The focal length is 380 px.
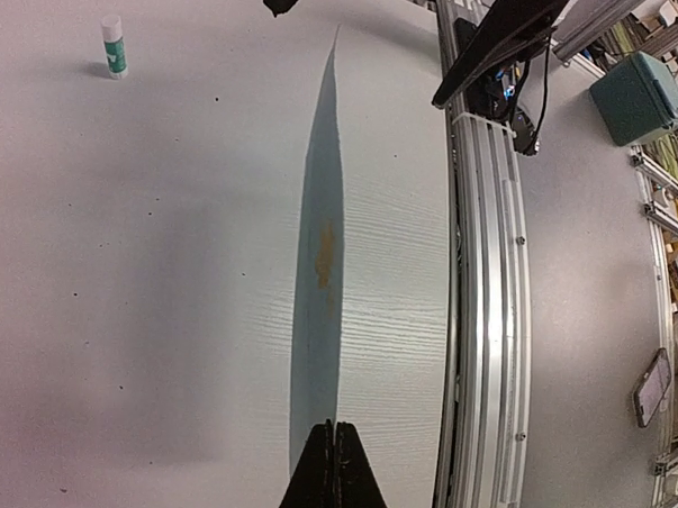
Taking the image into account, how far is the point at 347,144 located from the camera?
41.0 centimetres

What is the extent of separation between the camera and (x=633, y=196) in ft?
2.033

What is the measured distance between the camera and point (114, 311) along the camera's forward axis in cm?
29.0

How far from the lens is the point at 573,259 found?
49.3cm

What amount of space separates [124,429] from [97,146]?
265mm

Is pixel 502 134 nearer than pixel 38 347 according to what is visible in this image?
No

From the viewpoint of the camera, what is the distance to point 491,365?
15.58 inches

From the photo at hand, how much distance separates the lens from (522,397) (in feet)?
1.306

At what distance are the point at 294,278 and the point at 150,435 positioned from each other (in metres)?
0.195

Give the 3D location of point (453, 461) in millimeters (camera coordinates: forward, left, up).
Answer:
(368, -126, -229)

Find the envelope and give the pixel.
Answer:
(318,317)

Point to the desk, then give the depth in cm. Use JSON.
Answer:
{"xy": [155, 272], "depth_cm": 31.1}

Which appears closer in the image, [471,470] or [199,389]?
[199,389]

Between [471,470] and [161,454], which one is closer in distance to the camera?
[161,454]

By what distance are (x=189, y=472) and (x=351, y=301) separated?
221 mm

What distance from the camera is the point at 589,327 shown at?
47.5 centimetres

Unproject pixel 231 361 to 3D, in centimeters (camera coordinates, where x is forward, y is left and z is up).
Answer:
(31.6, 9.3, -9.4)

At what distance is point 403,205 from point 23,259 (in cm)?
39.3

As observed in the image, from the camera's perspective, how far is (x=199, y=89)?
1.200ft
